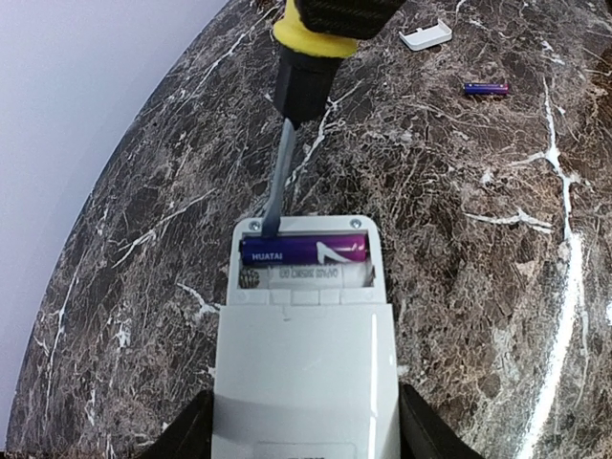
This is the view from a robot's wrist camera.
The photo places pixel <84, 357> at a depth of 32 cm.
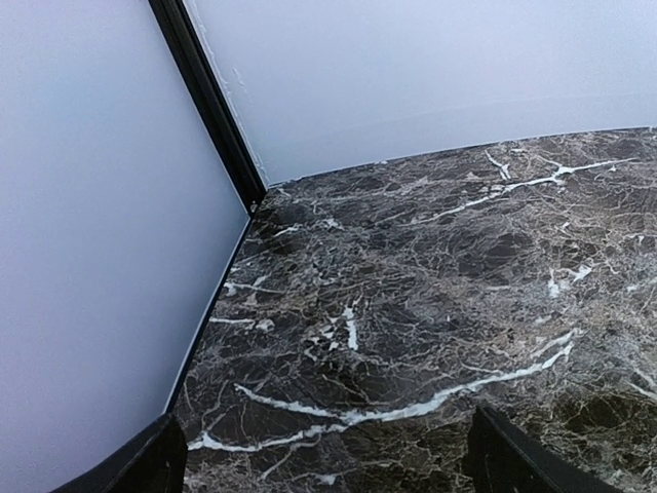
The photo places pixel <589, 458> at a depth of 12 cm.
